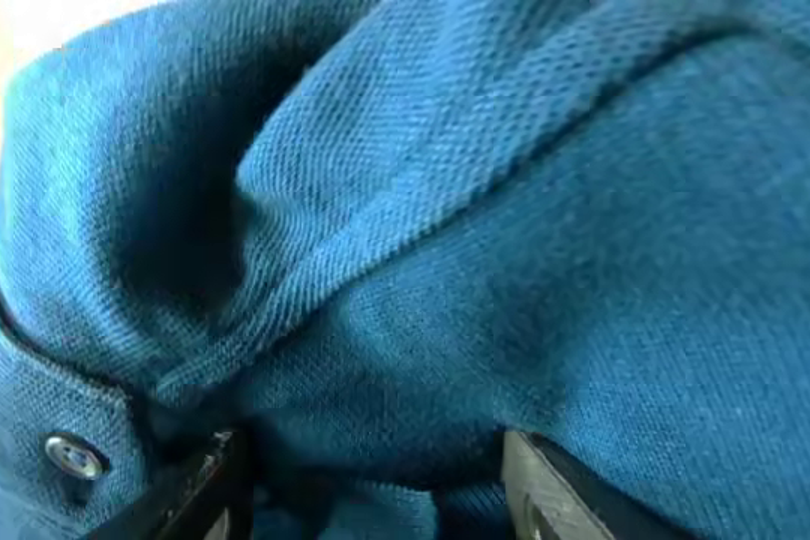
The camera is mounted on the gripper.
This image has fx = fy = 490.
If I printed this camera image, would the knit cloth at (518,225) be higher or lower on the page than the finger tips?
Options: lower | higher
higher
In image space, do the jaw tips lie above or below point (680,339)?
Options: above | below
below
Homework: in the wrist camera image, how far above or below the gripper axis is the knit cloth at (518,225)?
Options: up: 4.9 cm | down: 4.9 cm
up: 4.9 cm
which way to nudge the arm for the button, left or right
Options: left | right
left
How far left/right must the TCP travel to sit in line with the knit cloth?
Right: 1.7 cm.
